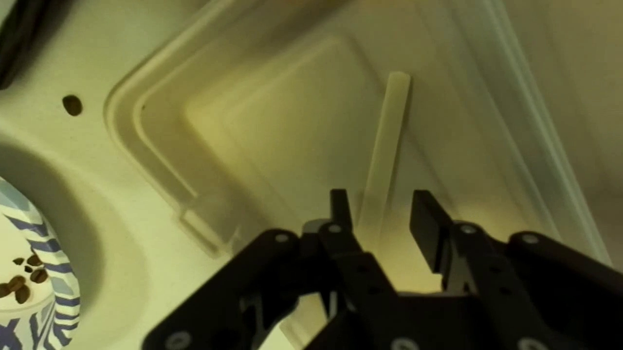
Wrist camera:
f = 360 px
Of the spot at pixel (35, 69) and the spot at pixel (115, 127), the spot at pixel (115, 127) is higher.
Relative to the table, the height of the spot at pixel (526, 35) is 0.0 cm.
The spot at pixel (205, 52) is 2.0 cm above the table.
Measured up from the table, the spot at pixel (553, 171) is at 3.7 cm.
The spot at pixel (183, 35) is 2.9 cm above the table.
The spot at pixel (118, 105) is 2.8 cm above the table.
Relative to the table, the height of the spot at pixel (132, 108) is 2.3 cm.
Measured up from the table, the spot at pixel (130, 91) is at 2.7 cm.
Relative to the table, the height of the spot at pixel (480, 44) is 3.4 cm.
